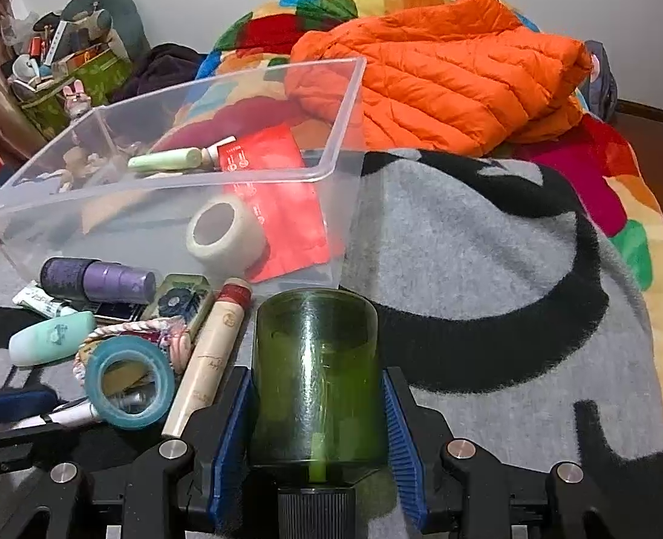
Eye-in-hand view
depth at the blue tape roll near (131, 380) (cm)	14.8
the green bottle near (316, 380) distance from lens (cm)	10.1
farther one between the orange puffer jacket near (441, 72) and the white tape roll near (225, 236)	orange puffer jacket
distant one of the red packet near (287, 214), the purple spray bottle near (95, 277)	purple spray bottle
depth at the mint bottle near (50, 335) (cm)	16.7
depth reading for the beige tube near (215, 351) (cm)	15.1
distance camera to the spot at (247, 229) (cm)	15.6
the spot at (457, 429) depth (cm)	13.0
